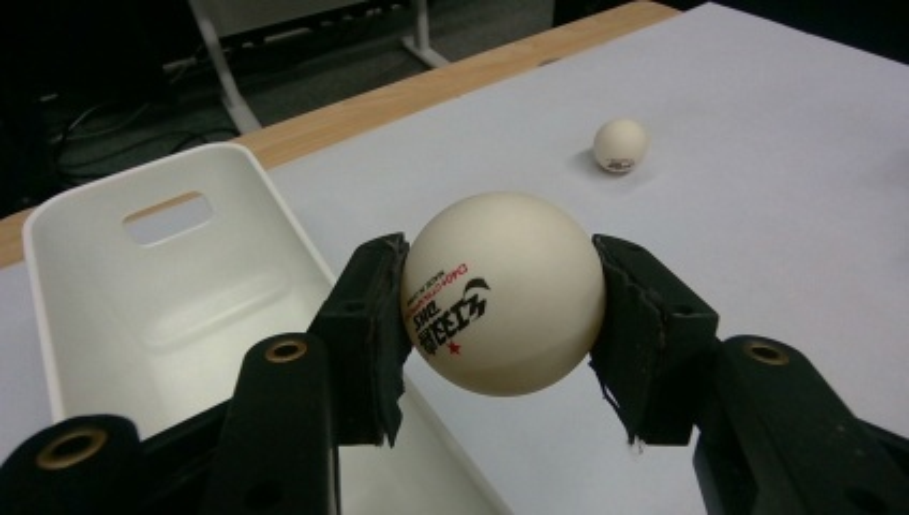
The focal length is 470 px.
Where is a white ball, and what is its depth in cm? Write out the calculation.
Position in the image: (620, 140)
Edge pixels: (621, 119), (621, 172)
Size in pixels = 172 - 119 = 53 px
Actual size: about 4.0 cm
Depth = focal length * actual size / size in pixels = 470 * 4.0 / 53 = 35.5 cm
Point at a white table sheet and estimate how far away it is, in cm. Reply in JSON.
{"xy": [762, 200], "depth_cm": 34.2}
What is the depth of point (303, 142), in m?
0.442
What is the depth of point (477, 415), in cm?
23.7
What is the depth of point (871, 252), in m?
0.307
